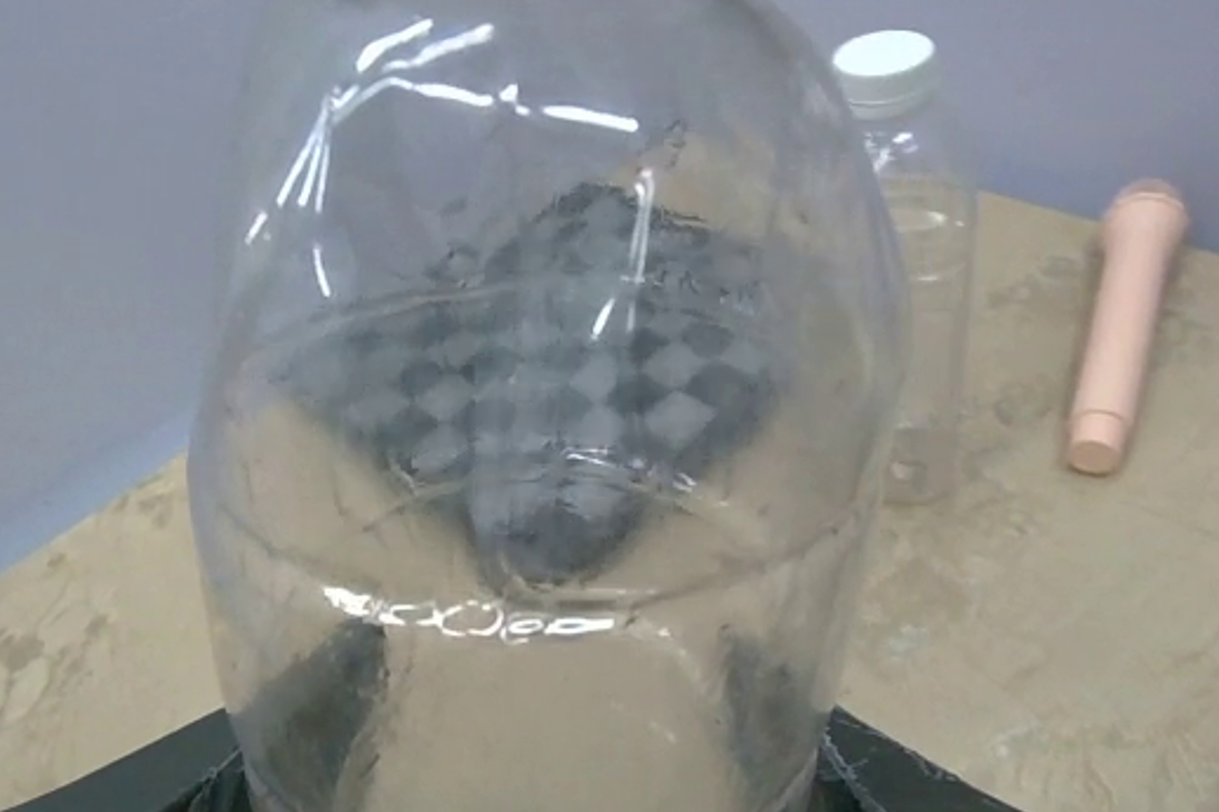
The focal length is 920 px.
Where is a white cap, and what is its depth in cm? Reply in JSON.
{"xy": [888, 64], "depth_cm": 35.0}
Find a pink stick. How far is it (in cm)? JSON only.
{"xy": [1128, 321], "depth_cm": 51.3}
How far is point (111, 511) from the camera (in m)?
0.627
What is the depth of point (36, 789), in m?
0.481
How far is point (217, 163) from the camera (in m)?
0.616
